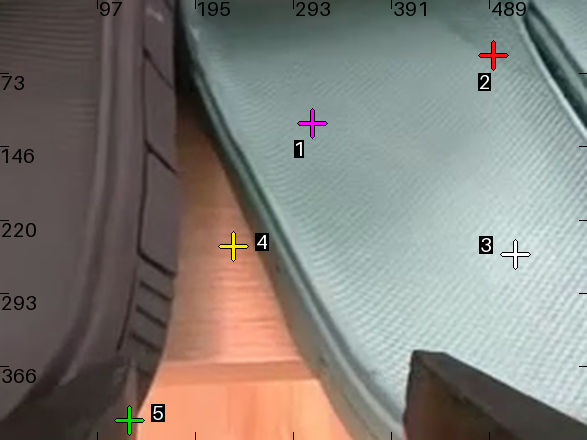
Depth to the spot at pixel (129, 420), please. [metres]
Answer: 0.092 metres
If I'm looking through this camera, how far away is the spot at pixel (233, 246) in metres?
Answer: 0.199 metres
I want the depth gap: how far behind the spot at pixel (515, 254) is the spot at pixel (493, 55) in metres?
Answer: 0.041 metres
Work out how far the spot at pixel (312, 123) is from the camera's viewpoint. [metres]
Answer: 0.192 metres
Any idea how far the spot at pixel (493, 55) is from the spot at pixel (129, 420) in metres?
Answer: 0.156 metres
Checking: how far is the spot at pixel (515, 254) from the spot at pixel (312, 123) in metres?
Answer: 0.060 metres
